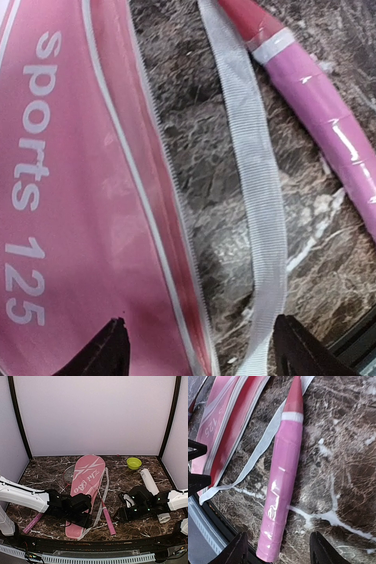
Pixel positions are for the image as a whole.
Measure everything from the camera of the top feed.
**Question:** Does the glossy pink tape-wrapped racket handle at pixel (344,149) lie left or right of the jaws?
**Answer:** right

**Question:** How far forward, along the gripper's axis, is the glossy pink tape-wrapped racket handle at pixel (344,149) from the tips of the jaws?
**Answer:** 5.9 cm

